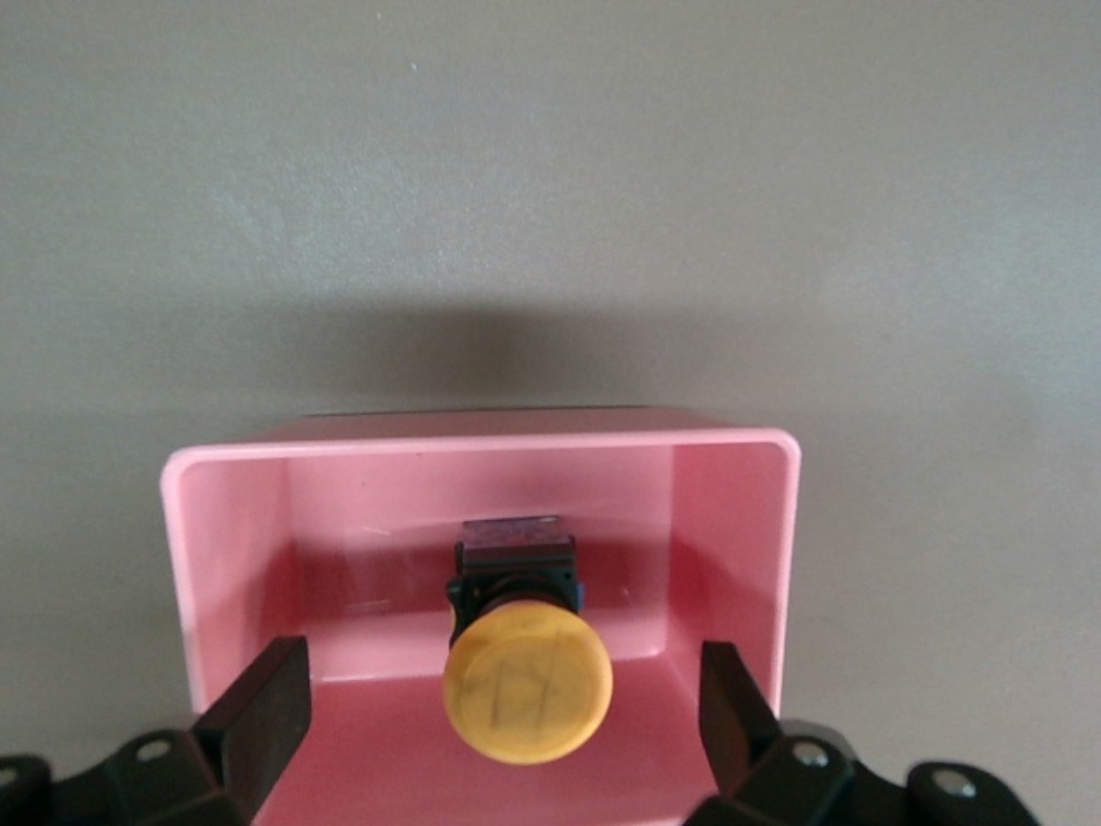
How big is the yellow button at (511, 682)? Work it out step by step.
Actual span ~ 3.7 cm
Edges: (444, 682), (611, 682)
Span in pixels = 611 - 444 = 167 px
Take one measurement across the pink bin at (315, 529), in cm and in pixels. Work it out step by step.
Actual span ~ 14.3 cm
Edges: (181, 616), (785, 616)
Span in pixels = 785 - 181 = 604 px
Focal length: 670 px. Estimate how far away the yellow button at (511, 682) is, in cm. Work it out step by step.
Depth = focal length * actual span / span in pixels = 670 * 3.7 / 167 = 14.8 cm
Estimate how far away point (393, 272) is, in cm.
20.4
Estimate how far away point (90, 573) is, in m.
0.207
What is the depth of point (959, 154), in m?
0.226
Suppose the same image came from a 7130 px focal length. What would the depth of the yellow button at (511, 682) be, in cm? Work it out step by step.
Depth = focal length * actual span / span in pixels = 7130 * 3.7 / 167 = 158.0 cm
